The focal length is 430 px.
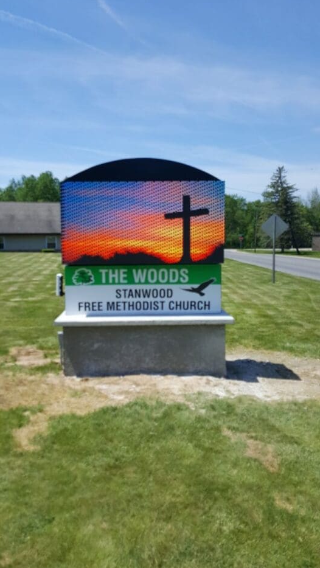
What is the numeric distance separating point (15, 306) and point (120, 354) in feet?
22.8

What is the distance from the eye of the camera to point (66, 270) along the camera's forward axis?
20.5 feet

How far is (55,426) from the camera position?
4.50 meters

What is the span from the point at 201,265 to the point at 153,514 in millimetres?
3799

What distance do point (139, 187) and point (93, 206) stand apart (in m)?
0.72

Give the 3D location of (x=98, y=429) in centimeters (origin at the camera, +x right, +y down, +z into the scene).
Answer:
(-63, 149, 443)

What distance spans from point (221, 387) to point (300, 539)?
9.40 feet

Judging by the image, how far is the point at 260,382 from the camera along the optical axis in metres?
6.08

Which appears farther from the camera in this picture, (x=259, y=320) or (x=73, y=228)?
(x=259, y=320)

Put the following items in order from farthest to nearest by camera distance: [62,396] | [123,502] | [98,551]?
1. [62,396]
2. [123,502]
3. [98,551]

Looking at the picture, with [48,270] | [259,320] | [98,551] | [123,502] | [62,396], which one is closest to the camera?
[98,551]

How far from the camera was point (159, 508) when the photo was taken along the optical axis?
3238 millimetres

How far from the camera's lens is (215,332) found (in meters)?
6.24

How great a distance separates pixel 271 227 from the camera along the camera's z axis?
17407mm

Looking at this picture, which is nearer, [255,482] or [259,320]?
[255,482]

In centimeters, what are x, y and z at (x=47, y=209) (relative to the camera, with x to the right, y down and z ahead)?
(-1398, -925, 5277)

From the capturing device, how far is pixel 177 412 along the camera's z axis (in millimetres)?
4877

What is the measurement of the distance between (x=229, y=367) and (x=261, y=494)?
3.37 meters

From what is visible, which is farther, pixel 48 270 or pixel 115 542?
pixel 48 270

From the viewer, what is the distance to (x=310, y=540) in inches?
115

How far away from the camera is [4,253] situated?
137 feet

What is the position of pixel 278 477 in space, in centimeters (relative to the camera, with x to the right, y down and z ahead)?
(100, 163, 366)

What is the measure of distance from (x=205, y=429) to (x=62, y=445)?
145 centimetres
